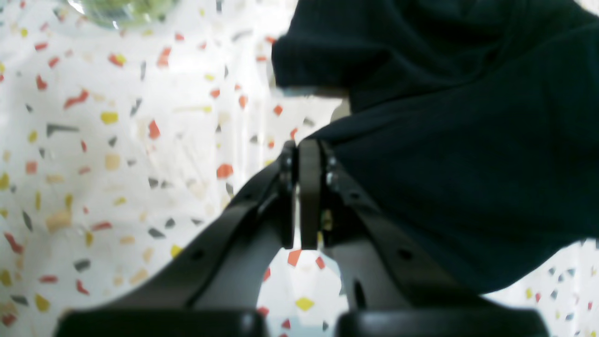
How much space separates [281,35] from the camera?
20.2 centimetres

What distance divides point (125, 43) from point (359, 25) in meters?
0.19

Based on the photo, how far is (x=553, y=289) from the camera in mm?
196

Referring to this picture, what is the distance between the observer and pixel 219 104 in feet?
0.67

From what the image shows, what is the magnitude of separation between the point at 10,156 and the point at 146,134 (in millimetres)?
109

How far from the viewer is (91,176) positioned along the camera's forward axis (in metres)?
0.20

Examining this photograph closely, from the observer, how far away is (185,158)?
19.8 centimetres

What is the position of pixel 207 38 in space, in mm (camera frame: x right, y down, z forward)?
(-81, -110, 210)

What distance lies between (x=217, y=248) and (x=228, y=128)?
6.01 inches

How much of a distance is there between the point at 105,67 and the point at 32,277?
0.17 meters

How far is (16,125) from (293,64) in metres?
0.23

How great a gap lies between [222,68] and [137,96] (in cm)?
7.2

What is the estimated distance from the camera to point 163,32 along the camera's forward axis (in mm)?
212

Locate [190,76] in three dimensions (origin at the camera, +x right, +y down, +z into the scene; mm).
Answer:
(-93, -77, 207)

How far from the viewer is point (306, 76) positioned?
0.20m

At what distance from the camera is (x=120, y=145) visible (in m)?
0.20

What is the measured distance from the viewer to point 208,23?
8.35 inches

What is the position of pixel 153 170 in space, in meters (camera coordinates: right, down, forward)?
(-0.118, 0.000, 0.197)
